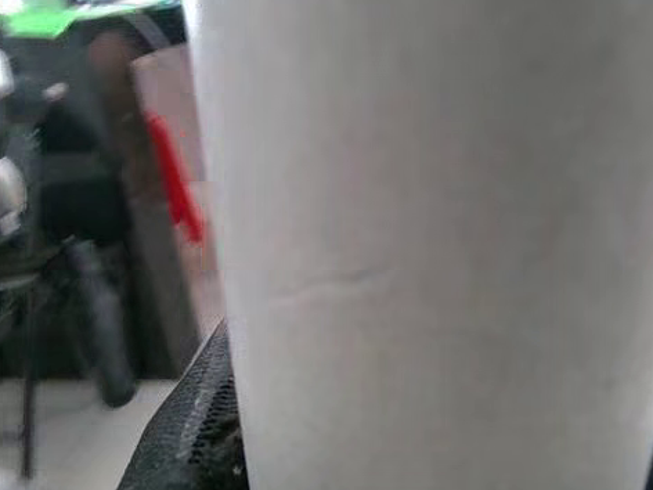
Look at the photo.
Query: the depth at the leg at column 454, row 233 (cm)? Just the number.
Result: 4.5
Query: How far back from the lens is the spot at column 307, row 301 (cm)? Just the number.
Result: 5.1
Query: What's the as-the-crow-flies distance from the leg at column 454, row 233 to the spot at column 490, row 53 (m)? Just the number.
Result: 0.014
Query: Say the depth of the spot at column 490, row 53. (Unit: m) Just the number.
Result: 0.040
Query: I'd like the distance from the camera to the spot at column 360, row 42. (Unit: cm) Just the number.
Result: 4.1
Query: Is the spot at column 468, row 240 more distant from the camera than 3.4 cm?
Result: Yes
